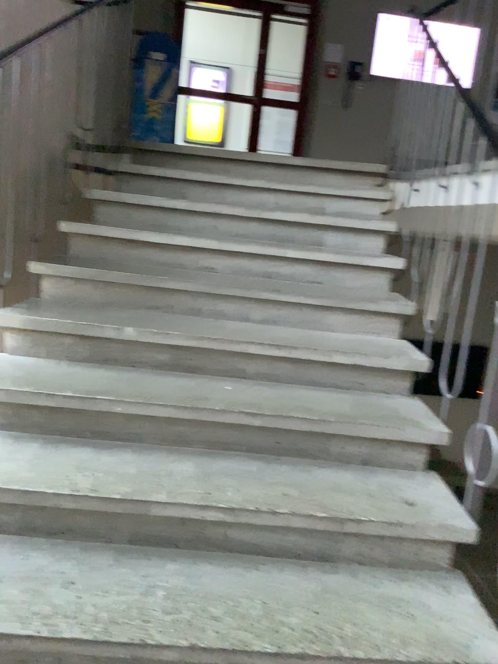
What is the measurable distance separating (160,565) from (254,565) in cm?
25

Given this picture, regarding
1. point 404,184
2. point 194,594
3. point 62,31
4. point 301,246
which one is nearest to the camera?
point 194,594

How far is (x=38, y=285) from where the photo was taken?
2369 mm

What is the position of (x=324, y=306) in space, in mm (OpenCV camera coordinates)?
(324, -79, 2342)

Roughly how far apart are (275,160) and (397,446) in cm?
196

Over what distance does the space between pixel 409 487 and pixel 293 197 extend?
73.1 inches

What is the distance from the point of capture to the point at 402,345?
6.97 feet

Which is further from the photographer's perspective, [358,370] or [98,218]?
[98,218]

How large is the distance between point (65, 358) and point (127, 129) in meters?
3.30

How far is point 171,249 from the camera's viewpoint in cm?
262

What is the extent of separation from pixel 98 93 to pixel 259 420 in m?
3.59

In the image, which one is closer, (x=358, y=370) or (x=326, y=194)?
(x=358, y=370)

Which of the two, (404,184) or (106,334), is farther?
(404,184)

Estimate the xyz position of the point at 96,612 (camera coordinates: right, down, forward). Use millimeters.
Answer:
(-351, 664, 1273)

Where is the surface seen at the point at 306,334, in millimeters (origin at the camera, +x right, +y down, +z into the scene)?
(222, 38, 2109)

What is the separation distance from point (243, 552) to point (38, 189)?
7.37 ft

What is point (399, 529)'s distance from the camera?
149cm

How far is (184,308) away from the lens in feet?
7.44

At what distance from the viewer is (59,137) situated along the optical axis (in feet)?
11.1

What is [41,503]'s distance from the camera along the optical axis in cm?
149

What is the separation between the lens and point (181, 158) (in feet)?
10.8

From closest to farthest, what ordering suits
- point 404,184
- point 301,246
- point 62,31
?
point 404,184 < point 301,246 < point 62,31

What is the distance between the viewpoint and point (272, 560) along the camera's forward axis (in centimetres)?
153
